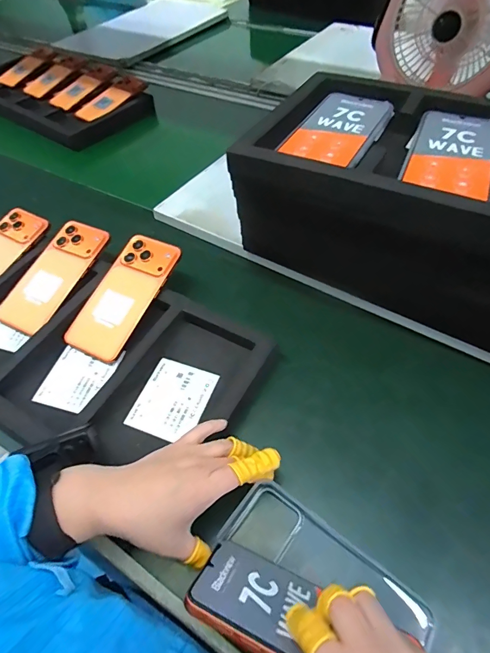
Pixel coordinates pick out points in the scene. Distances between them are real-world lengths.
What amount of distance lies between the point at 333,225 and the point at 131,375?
26.6cm

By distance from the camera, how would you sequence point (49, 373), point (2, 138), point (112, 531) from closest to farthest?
point (112, 531), point (49, 373), point (2, 138)

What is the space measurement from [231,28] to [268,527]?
4.747 feet

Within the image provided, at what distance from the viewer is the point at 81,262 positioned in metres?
0.495

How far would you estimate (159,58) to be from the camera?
3.580 feet

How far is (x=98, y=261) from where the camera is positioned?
504mm

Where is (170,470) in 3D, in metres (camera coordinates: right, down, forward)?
(-0.059, 0.115, 0.304)

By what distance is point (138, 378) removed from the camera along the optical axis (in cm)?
41.1

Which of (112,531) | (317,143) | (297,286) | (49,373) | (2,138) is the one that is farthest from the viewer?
(2,138)

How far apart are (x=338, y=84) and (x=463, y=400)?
38.2 cm

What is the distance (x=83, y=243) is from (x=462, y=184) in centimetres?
44.2

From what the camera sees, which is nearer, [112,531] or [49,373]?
[112,531]

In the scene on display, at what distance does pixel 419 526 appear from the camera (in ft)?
1.065

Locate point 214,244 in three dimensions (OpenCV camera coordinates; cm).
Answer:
(-4.4, -11.8, 55.2)

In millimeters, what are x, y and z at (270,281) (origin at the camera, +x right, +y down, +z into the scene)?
(34, -60, 507)

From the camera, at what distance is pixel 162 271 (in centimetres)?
46.6

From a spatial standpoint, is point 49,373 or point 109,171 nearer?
point 49,373

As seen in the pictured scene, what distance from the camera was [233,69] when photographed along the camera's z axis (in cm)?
119.2

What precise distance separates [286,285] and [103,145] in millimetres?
561

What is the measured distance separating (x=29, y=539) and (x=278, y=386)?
251mm

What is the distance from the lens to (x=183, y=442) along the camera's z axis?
0.334m

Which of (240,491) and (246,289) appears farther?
(246,289)

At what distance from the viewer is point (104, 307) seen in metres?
0.460
